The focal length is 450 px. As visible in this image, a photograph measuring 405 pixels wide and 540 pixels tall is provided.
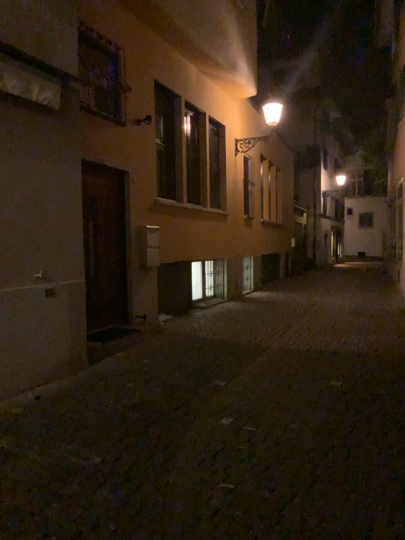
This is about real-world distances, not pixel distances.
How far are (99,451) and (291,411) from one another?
1.60 meters

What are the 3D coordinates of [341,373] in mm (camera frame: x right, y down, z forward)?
(1456, 1136, 4652)

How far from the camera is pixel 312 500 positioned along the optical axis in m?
2.52

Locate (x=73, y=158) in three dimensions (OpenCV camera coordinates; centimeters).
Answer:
(-137, -113, 480)

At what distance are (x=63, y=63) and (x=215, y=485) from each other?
4.13 meters

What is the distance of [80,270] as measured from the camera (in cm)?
498

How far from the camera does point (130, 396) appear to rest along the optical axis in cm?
412

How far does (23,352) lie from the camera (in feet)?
13.7

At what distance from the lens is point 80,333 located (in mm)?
4969

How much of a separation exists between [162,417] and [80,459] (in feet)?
2.85

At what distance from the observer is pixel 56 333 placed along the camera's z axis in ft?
15.1

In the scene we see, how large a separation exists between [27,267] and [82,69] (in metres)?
2.31

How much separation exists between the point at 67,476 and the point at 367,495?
5.85 ft

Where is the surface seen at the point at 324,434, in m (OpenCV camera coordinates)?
(0.91, 1.25, 3.29)

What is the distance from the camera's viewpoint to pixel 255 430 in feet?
11.2

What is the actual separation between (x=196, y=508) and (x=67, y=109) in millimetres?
3883

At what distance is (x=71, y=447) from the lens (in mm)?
3125

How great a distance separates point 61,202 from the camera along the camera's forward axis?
464 cm
